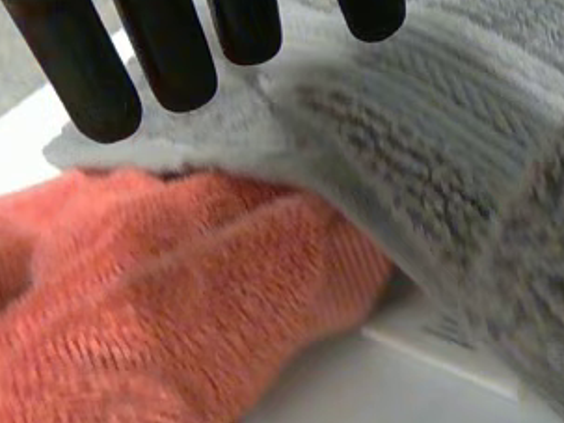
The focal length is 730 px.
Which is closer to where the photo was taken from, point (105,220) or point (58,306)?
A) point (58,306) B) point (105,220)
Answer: A
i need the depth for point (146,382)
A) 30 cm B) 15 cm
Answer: B
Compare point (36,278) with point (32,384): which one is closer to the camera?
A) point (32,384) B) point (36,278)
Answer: A
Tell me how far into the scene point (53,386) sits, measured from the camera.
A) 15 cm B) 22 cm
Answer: A
